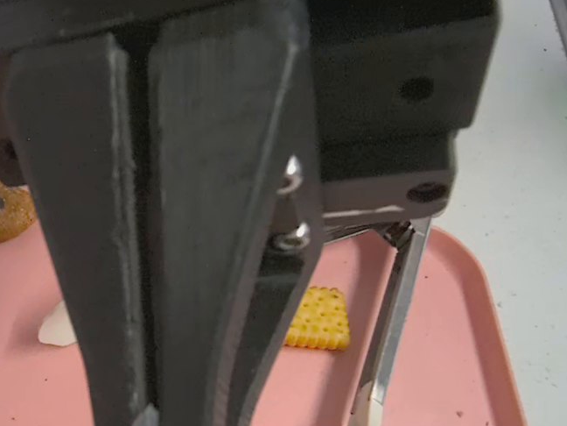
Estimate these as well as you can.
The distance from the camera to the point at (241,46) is 3 in.
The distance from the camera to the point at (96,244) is 3 in.
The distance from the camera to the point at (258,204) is 3 in.
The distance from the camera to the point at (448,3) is 4 in.
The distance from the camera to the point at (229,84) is 3 in.
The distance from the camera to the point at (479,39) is 4 in.
